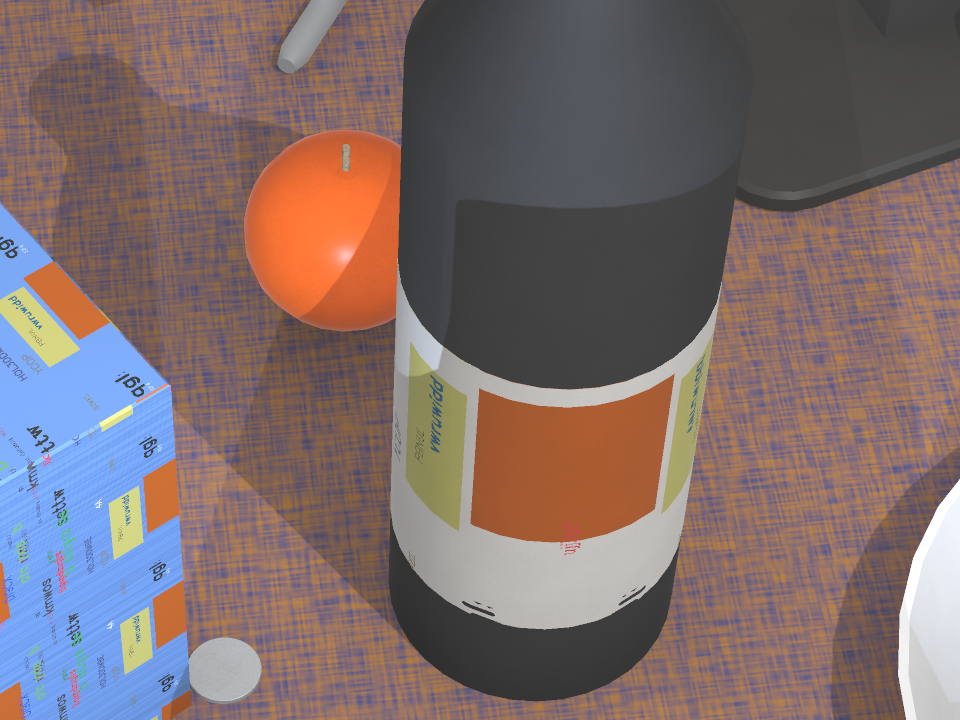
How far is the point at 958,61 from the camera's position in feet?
3.58

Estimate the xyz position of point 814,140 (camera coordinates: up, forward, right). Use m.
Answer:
(0.076, 1.066, 0.115)

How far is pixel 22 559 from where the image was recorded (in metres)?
0.81

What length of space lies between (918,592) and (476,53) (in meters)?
0.25

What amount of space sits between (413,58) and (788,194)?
1.002 ft

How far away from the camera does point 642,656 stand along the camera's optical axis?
0.94 metres

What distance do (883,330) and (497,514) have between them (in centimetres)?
21.8

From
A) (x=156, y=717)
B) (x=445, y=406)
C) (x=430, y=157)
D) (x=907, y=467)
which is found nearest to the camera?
(x=430, y=157)

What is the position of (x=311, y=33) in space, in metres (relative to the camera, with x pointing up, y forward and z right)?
(0.115, 1.088, -0.059)

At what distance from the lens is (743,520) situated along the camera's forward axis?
97.8 centimetres

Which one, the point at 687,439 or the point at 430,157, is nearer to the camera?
the point at 430,157

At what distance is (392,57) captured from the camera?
1.09 metres

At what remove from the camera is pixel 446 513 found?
2.869 feet

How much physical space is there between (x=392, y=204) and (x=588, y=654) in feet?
0.53

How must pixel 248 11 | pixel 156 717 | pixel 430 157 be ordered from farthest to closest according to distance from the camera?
pixel 248 11
pixel 156 717
pixel 430 157

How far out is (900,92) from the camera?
108.1 centimetres

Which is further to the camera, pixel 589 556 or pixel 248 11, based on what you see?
pixel 248 11

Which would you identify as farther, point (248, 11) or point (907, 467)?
point (248, 11)

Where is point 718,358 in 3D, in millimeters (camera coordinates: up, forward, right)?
(0, 1018, 78)

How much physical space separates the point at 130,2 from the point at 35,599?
1.109 ft

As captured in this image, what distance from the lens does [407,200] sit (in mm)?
800

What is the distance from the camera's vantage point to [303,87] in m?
1.08

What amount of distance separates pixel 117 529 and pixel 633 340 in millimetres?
150
